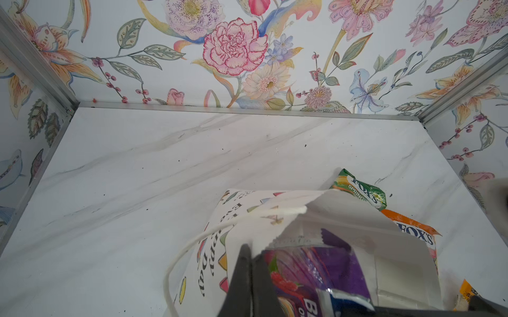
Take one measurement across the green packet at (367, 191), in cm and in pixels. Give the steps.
Physical size ≈ 13.1 cm
Endpoints: (336, 178), (386, 200)
Apparent size = √((386 - 336)² + (200 - 178)²) = 55 px
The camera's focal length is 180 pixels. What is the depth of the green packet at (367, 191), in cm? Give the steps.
Depth = focal length × physical size / apparent size = 180 × 13.1 / 55 = 42.9 cm
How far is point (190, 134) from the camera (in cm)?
47.3
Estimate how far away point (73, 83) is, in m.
0.455
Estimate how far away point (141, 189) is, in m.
0.388
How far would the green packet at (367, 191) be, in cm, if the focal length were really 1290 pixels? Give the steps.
Depth = focal length × physical size / apparent size = 1290 × 13.1 / 55 = 307.3 cm
